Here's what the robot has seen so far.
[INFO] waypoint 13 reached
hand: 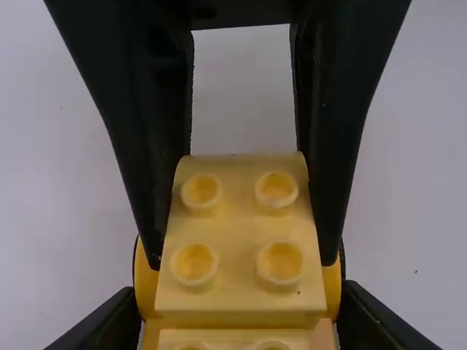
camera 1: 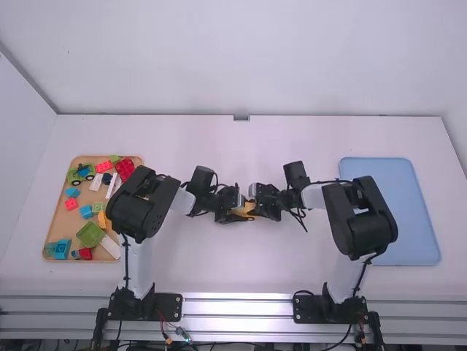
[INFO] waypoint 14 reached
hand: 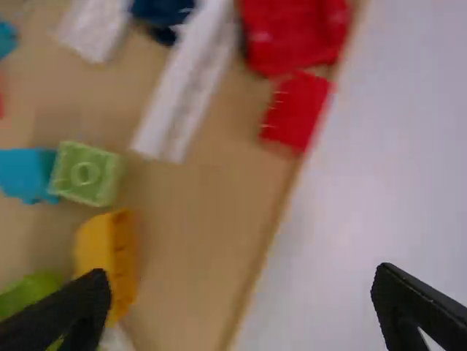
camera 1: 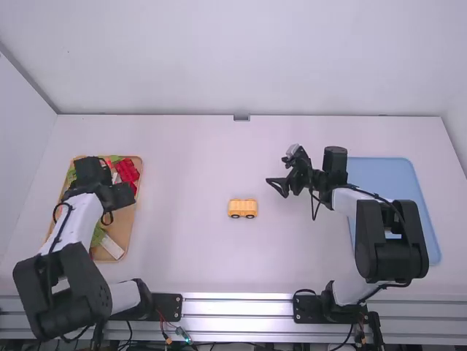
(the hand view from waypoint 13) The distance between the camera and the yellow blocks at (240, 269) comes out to 6.6cm.
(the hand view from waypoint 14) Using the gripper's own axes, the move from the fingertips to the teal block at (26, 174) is 12.7cm to the left, 0.1cm up and 8.0cm forward.
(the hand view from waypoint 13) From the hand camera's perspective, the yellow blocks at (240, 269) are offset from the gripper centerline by 2.8cm up.
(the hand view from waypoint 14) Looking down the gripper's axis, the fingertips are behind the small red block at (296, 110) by 5.2cm.
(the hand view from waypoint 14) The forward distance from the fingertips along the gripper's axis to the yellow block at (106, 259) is 5.3cm.
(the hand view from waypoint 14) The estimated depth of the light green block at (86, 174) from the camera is 17.1cm.
